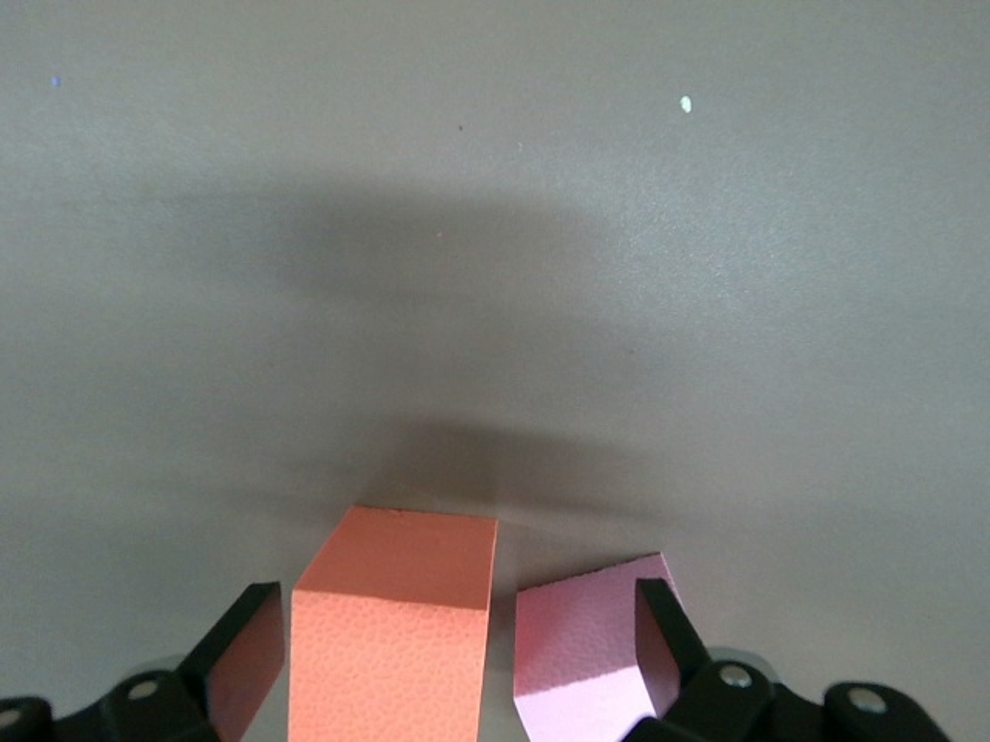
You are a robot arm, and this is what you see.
If the wrist camera rolled 180 degrees about its lens axis, on which side of the orange block seen at 395,628 would the pink block seen at 588,650 appear, right or left?
left

If the orange block seen at 395,628 started tipping sideways toward the pink block seen at 588,650, which side of the orange block seen at 395,628, left or right as the camera sees it, would need a brace?
right

